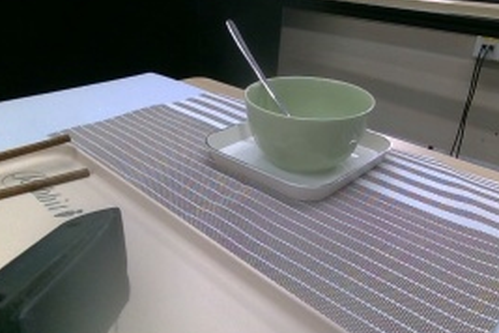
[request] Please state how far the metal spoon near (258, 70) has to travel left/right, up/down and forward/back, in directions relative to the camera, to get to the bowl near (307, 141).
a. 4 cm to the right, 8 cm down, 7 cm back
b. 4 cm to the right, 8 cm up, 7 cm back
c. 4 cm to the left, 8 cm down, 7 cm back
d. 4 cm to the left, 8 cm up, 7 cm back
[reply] a
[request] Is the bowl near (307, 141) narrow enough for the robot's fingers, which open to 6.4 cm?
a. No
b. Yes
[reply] a
